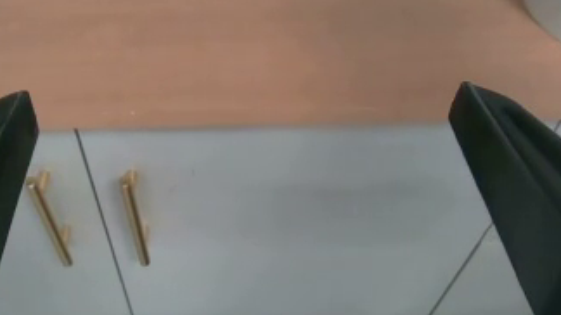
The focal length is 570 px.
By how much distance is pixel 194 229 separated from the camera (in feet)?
1.90

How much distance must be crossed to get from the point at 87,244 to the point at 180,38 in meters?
0.26

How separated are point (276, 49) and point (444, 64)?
137 mm

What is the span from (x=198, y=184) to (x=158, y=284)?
24.3 cm

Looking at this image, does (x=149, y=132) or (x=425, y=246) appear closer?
(x=149, y=132)

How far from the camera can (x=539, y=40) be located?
50.8cm

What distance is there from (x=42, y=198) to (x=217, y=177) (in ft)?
0.51

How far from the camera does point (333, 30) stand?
19.41 inches

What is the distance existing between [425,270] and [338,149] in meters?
0.31

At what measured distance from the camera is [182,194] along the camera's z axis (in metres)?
0.52

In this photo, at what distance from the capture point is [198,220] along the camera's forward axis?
1.858 ft

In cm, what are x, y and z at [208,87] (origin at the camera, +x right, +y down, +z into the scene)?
(-5.6, -5.5, 43.3)

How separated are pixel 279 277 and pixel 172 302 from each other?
0.505ft

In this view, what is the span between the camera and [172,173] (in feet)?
1.61

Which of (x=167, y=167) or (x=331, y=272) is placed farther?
(x=331, y=272)

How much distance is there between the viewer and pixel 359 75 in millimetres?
458

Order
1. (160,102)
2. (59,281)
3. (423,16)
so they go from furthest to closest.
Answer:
(59,281) > (423,16) > (160,102)

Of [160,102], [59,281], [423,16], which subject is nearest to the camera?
[160,102]

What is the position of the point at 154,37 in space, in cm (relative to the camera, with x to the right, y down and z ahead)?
(-10.7, -10.2, 46.5)

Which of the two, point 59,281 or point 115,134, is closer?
point 115,134

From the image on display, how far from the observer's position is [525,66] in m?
0.48

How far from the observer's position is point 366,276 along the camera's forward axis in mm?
716

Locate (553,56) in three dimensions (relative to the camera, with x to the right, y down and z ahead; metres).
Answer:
(0.226, -0.085, 0.496)
